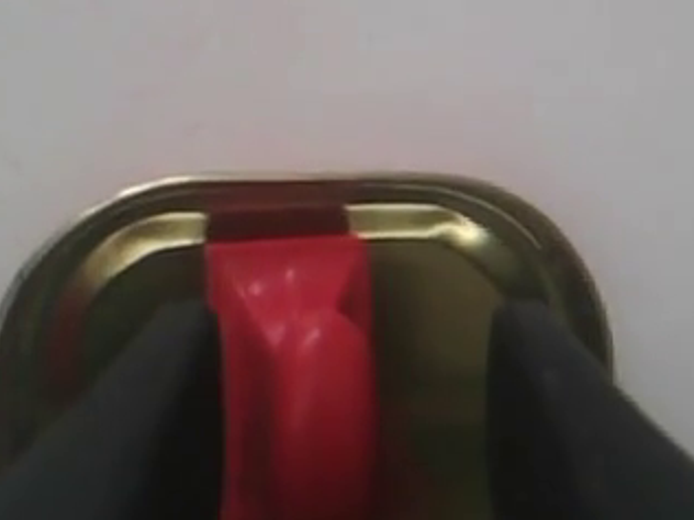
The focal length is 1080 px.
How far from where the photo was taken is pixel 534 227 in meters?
0.160

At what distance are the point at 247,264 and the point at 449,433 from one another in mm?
44

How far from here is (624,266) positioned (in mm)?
168

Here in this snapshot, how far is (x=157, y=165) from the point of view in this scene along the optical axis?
6.11 inches

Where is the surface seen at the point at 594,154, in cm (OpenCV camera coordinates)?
(3.8, -1.6, 16.6)

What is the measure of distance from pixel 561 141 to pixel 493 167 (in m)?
0.012

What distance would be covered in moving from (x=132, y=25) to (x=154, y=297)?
0.039 metres

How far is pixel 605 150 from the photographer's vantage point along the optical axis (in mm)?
166

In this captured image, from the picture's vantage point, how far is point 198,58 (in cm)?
15.6

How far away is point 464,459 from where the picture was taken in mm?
162

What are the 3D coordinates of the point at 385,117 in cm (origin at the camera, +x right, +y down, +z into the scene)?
(0.6, -2.1, 16.0)

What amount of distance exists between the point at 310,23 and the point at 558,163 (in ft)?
0.143

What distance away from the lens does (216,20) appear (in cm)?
15.6

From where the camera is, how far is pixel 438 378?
0.161 meters

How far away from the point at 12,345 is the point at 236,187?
0.037 m

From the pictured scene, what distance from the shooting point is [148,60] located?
0.155 meters

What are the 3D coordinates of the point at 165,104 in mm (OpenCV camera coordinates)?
(-26, -23, 155)

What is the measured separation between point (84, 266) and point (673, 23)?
9.6 centimetres
